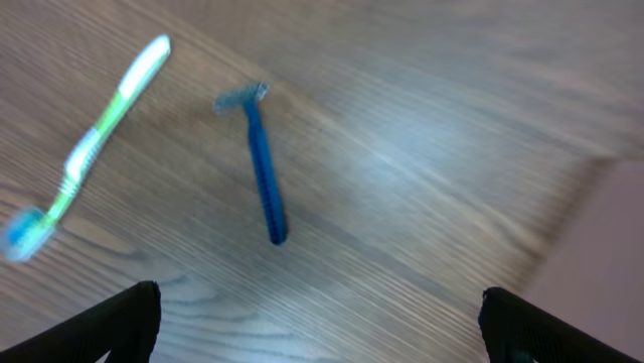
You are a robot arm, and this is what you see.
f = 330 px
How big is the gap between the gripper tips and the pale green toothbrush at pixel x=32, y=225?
It measures 247 mm.

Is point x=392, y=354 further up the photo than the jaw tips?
No.

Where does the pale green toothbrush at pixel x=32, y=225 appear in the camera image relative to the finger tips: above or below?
In the camera image, the pale green toothbrush at pixel x=32, y=225 is above the finger tips.

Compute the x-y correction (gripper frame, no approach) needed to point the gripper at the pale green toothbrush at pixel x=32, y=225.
Go 207 mm to the left and 57 mm down.

